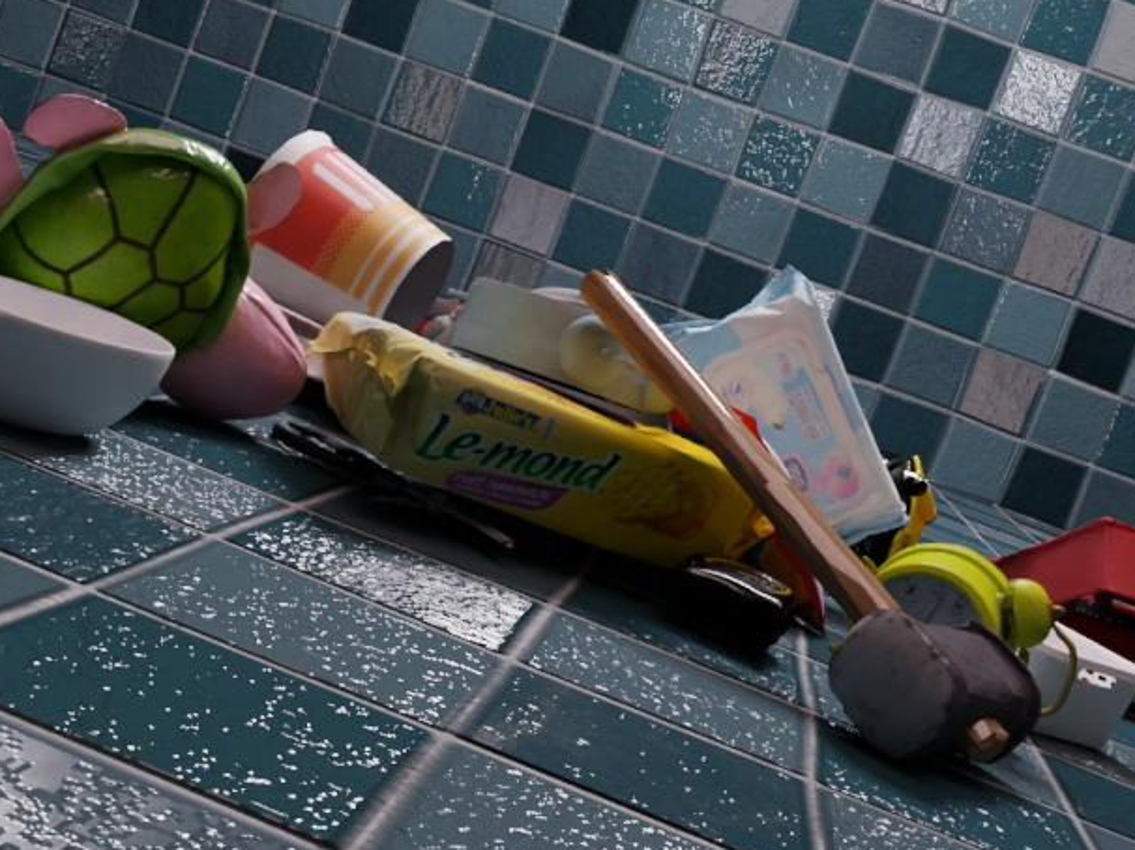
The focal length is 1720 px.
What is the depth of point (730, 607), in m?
0.850
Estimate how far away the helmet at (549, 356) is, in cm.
113.5
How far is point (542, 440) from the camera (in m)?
0.891
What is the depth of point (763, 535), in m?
0.989
